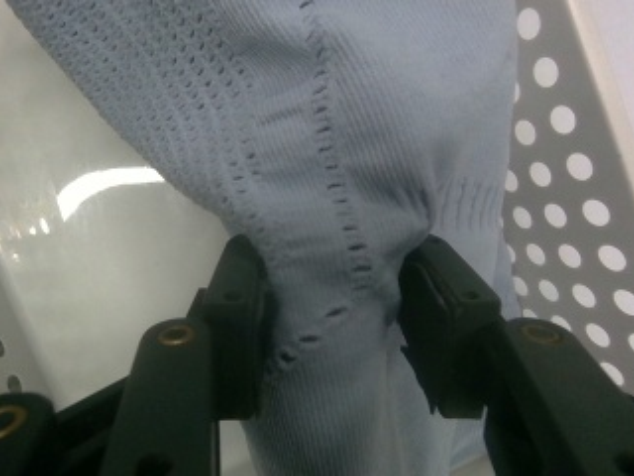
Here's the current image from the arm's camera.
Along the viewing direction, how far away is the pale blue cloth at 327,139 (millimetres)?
Roughly 87 mm from the viewpoint.
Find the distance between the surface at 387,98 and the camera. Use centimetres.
Its depth is about 9 cm.
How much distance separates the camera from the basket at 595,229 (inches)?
That's 5 in.
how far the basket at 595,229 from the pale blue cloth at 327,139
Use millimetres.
I get 98 mm.
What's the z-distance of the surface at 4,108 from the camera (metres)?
The camera is 0.16 m from the surface at 4,108.
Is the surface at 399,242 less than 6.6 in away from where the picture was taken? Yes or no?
yes
